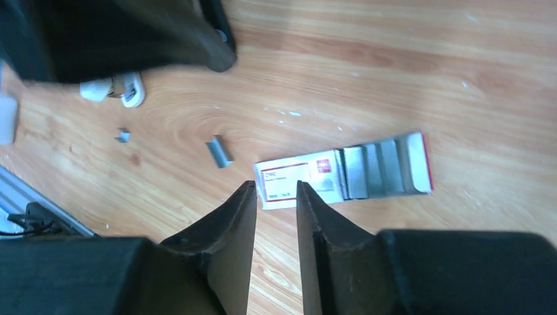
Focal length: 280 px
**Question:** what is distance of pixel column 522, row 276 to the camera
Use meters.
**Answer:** Roughly 0.030 m

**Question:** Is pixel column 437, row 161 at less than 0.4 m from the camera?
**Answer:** Yep

